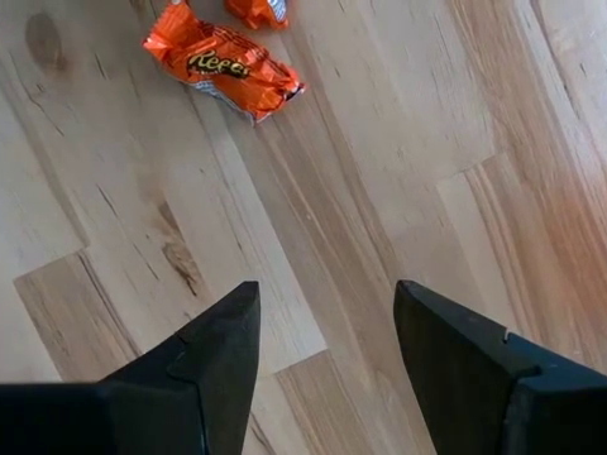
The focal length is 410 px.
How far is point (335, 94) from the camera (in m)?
0.21
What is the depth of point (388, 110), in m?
0.22
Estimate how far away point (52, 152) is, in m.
0.21
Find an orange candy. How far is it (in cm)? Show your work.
Location: (215, 61)
Edge pixels: (156, 25), (285, 102)
Size in the image = √((285 - 156)² + (102 - 25)²) = 150 px
Physical size ≈ 7.0 cm
Depth = focal length · physical size / size in the image = 410 · 7.0 / 150 = 19.1 cm
